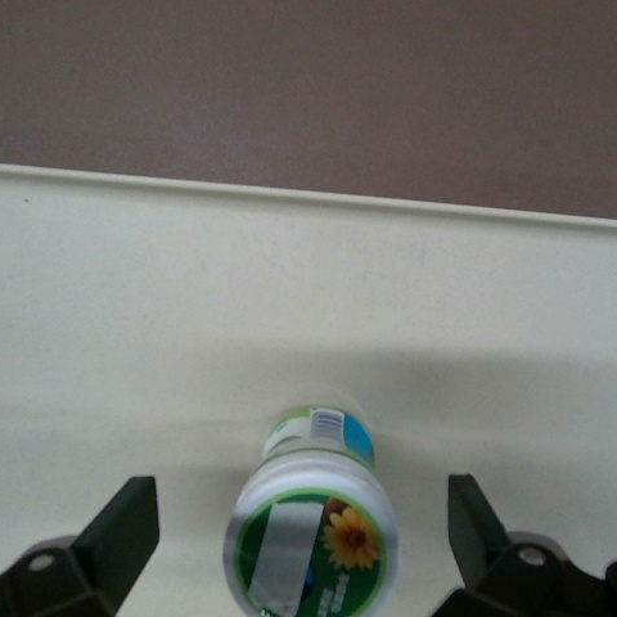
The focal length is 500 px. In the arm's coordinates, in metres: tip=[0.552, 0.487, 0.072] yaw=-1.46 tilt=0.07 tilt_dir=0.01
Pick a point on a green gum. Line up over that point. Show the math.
Green gum: at (311, 527)
Going straight down, the gripper lands at: (305, 479)
Error right in the image ~ 0.002 m
Error up in the image ~ -0.011 m
Image right, in the arm's axes = (cos(yaw), sin(yaw)) = (cos(-1.46), sin(-1.46)) = (0.111, -0.994)
Image up, in the arm's axes = (-sin(yaw), cos(yaw)) = (0.994, 0.111)
Move = error right * image right + error up * image up = 0.002 * (0.111, -0.994) + (-0.011) * (0.994, 0.111) = (-0.011, -0.003) m
New position = tip + move = (0.552, 0.487) + (-0.011, -0.003) = (0.541, 0.484) m
Length of the move = sqrt((-0.011)**2 + (-0.003)**2) = 0.011 m
Lined up before moving (within 0.02 m)? 0.011 < 0.02, so yes
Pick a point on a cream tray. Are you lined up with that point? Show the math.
Cream tray: at (113, 321)
Going straight down, the gripper lands at: (305, 479)
Error right in the image ~ -0.093 m
Error up in the image ~ 0.046 m
Image right, in the arm's axes = (cos(yaw), sin(yaw)) = (cos(-1.46), sin(-1.46)) = (0.111, -0.994)
Image up, in the arm's axes = (-sin(yaw), cos(yaw)) = (0.994, 0.111)
Move = error right * image right + error up * image up = -0.093 * (0.111, -0.994) + 0.046 * (0.994, 0.111) = (0.035, 0.098) m
New position = tip + move = (0.552, 0.487) + (0.035, 0.098) = (0.587, 0.585) m
Length of the move = sqrt(0.035**2 + 0.098**2) = 0.104 m
Lined up (within 0.02 m)? 0.104 >= 0.02, so no
